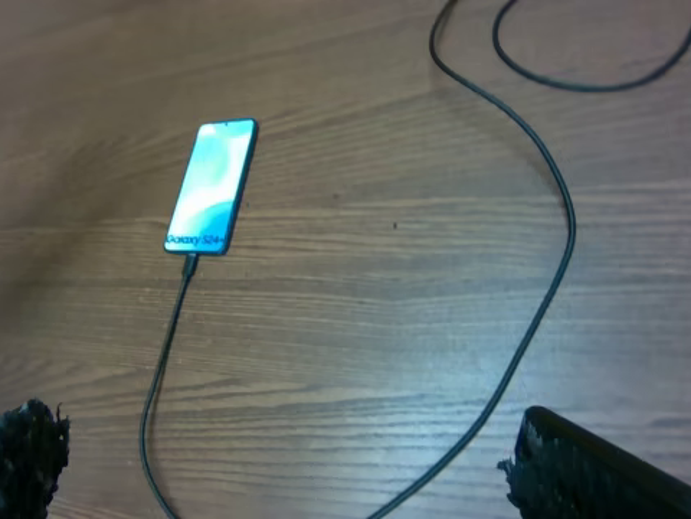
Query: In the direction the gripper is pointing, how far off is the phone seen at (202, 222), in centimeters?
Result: 37.6 centimeters
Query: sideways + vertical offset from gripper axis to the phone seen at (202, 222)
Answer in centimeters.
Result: left by 9.5 centimeters / down by 9.4 centimeters
